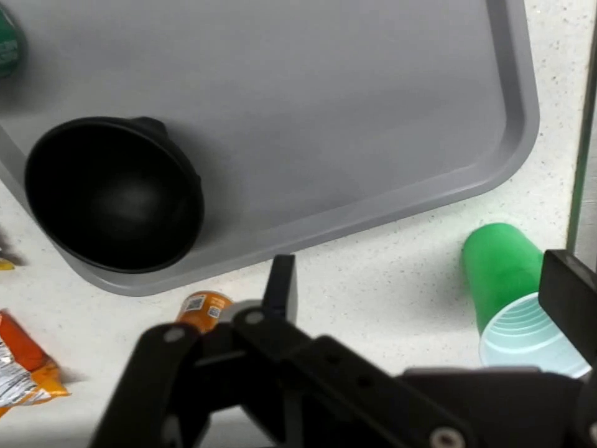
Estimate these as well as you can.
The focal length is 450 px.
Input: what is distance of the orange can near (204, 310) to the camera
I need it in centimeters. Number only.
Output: 42.5
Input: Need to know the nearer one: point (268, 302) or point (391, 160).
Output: point (268, 302)
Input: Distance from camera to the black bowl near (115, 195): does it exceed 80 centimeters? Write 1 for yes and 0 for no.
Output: 0
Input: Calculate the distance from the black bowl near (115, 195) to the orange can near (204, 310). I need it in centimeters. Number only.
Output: 12.7
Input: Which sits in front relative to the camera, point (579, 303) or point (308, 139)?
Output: point (579, 303)
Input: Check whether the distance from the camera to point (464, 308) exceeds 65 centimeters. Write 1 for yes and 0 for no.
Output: 0
